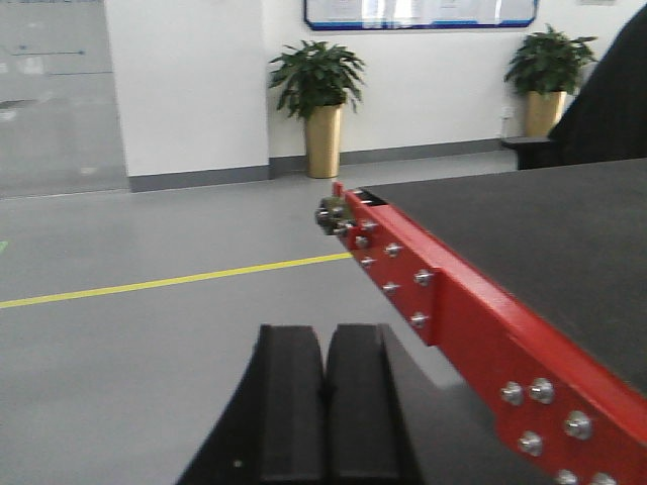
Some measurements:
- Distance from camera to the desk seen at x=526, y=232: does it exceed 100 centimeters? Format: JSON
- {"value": false}
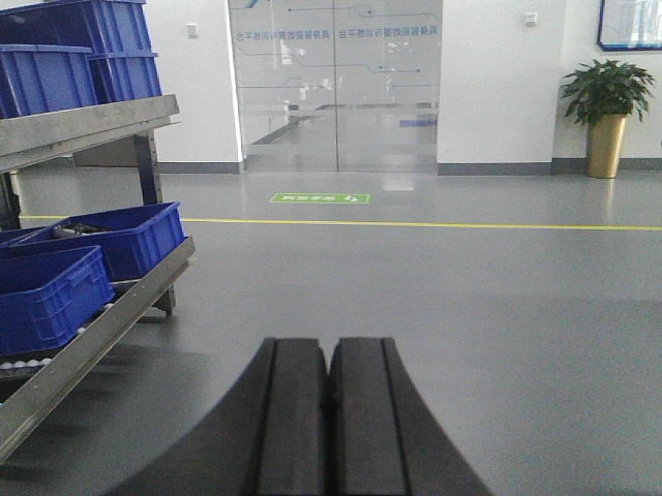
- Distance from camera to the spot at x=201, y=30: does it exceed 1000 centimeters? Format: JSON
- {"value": false}
